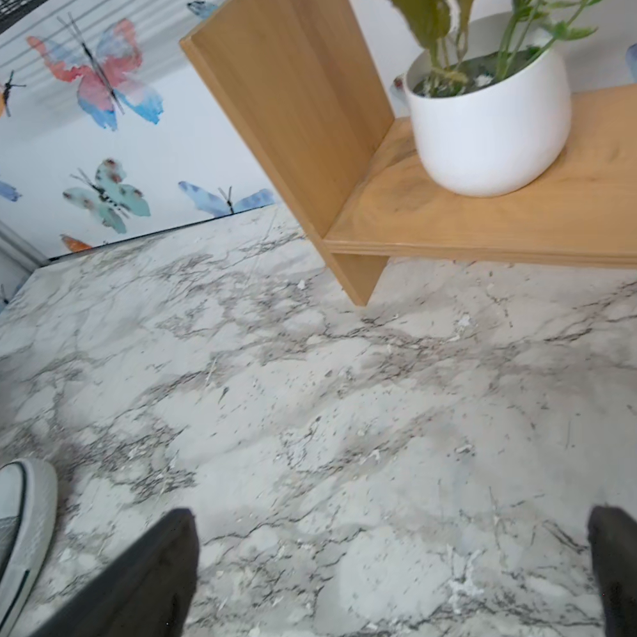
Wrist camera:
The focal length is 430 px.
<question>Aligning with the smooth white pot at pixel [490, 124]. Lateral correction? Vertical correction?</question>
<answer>Right by 58 millimetres, then up by 59 millimetres</answer>
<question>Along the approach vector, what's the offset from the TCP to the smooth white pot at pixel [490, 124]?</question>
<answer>189 millimetres</answer>
